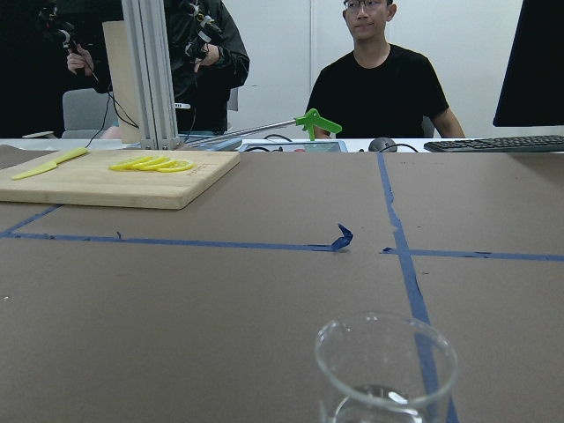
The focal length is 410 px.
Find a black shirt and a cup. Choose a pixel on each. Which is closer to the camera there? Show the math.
Black shirt: pixel (384, 100), depth ~ 161.3 cm
Cup: pixel (389, 367), depth ~ 22.3 cm
Depths: 22.3 < 161.3
Closer to the camera: cup
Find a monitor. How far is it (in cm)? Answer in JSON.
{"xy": [531, 99], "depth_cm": 71.8}
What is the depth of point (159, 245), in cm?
38.1
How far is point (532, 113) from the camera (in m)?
0.73
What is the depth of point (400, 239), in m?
0.38
